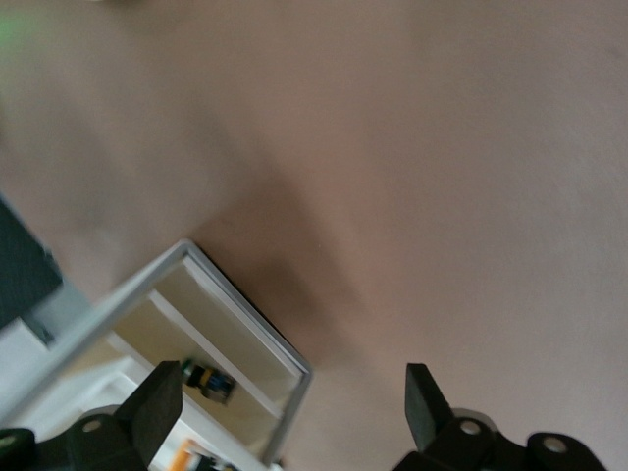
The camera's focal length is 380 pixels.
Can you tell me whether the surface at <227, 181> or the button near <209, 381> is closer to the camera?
the surface at <227, 181>

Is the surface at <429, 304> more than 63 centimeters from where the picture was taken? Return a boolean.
false

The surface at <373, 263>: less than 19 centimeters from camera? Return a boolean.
false

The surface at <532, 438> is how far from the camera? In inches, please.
3.9 inches

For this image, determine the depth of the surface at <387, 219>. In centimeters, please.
35.8 centimeters

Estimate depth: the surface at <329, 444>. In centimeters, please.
71.6 centimeters

